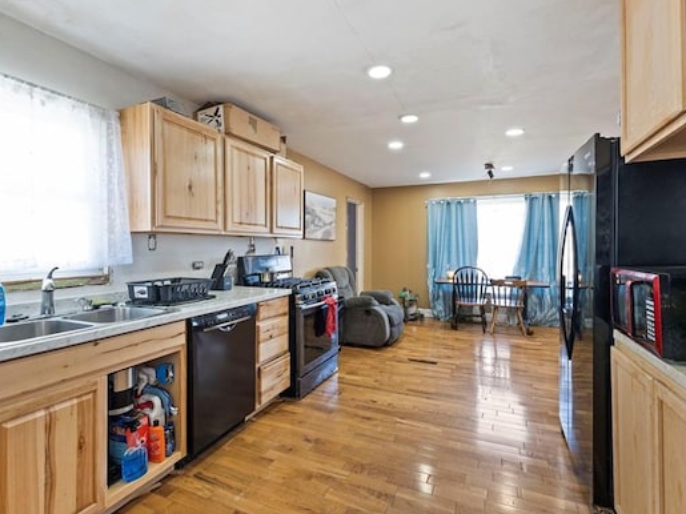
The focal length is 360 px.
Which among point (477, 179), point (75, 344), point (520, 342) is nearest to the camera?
point (75, 344)

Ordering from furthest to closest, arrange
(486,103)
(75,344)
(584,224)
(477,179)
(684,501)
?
(477,179)
(486,103)
(584,224)
(75,344)
(684,501)

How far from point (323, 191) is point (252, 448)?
3452 millimetres

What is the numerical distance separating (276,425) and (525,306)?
4.55 metres

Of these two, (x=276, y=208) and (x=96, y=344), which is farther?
(x=276, y=208)

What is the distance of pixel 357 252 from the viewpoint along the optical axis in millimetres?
6522

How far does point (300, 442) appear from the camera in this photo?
2351mm

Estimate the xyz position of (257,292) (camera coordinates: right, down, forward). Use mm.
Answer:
(-667, 268, 2810)

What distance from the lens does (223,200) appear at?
270cm

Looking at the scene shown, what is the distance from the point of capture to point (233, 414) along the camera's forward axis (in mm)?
2349

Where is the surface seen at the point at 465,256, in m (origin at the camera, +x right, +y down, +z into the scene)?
(2.04, -0.02, 6.16)

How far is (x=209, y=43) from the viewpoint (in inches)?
77.8

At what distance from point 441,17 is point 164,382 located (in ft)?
7.88

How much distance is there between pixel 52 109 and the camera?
190cm

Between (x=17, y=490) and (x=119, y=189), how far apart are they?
154 centimetres

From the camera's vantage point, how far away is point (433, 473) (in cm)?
205

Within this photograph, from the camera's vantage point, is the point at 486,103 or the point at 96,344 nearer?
the point at 96,344

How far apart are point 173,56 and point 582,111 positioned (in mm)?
3147

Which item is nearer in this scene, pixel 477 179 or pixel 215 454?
pixel 215 454

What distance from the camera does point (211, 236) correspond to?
300 cm

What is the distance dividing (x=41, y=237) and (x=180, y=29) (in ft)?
4.33

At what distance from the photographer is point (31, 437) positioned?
51.9 inches

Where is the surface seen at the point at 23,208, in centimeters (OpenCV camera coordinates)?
(-163, -25, 180)
